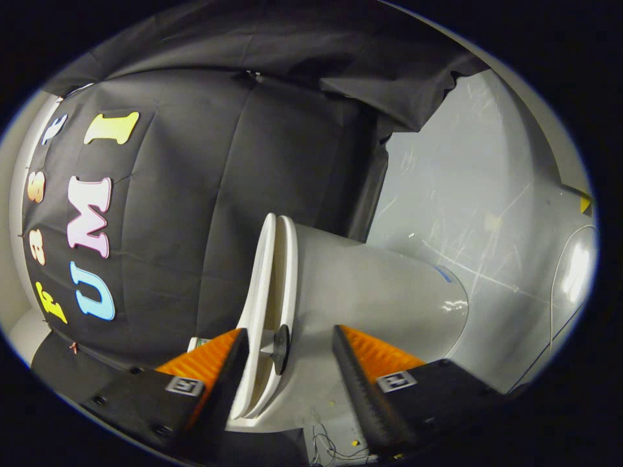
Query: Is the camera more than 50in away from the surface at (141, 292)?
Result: No
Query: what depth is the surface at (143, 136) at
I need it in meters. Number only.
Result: 0.509
